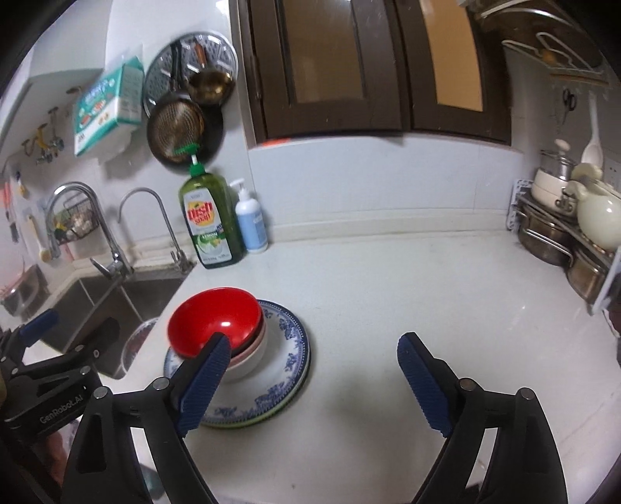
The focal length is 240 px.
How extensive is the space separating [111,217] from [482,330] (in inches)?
41.48

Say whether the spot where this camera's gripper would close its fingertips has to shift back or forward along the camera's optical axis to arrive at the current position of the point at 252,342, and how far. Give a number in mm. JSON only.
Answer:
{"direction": "forward", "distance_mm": 117}

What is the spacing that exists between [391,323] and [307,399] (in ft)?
0.563

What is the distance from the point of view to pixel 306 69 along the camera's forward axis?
43.6cm

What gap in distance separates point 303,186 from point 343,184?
97 mm

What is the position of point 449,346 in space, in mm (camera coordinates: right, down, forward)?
(194, 115, 290)

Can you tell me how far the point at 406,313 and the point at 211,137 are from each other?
0.550 metres

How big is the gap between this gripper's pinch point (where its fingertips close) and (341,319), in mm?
248

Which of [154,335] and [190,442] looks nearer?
[190,442]

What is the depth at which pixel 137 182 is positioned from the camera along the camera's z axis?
1.757ft

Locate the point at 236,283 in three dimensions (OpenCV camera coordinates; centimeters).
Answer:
(-16.4, 3.7, 48.5)

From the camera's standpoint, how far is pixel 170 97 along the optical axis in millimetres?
380

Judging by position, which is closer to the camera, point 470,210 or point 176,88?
point 176,88

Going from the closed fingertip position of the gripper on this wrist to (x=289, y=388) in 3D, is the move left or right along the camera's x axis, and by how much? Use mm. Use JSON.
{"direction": "left", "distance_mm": 30}

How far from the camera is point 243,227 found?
0.537m

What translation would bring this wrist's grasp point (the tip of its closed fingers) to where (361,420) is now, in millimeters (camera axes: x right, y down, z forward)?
(53, 139, 99)

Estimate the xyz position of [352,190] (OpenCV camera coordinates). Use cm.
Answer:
(9.2, -18.4, 55.1)

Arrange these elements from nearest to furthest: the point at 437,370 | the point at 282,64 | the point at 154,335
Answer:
the point at 437,370, the point at 154,335, the point at 282,64

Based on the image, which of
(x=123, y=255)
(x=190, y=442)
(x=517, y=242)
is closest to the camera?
(x=190, y=442)

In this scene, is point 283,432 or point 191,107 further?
point 191,107

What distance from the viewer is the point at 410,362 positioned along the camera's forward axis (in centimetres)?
9.6

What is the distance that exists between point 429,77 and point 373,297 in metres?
0.577

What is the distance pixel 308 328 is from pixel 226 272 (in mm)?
270

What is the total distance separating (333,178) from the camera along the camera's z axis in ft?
1.762

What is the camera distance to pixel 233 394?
25.2 cm

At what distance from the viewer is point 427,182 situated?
523mm

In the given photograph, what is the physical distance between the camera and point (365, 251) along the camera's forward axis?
531 millimetres
